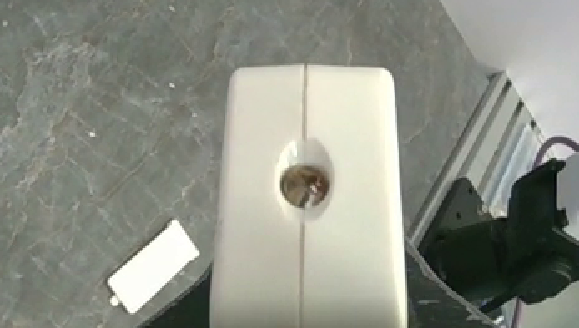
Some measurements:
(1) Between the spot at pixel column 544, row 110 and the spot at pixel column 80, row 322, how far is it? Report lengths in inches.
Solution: 25.1 in
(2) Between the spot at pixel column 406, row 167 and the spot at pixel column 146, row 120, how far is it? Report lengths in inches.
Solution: 10.5 in
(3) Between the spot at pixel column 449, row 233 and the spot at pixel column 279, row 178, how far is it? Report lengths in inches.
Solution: 22.1 in
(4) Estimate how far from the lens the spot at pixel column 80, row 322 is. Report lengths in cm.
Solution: 37.9 cm
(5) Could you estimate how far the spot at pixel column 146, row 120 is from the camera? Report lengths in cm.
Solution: 44.6 cm
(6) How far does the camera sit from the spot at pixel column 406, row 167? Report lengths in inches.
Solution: 24.8 in
